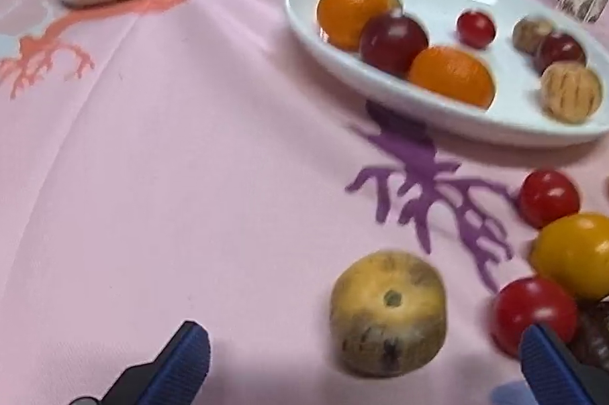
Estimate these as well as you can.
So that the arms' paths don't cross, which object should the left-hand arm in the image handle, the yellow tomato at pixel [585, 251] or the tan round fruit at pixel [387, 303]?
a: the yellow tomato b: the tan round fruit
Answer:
b
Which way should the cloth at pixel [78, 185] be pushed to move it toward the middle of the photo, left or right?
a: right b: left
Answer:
a
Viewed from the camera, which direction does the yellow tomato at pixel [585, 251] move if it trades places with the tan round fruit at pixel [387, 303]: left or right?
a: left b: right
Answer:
a
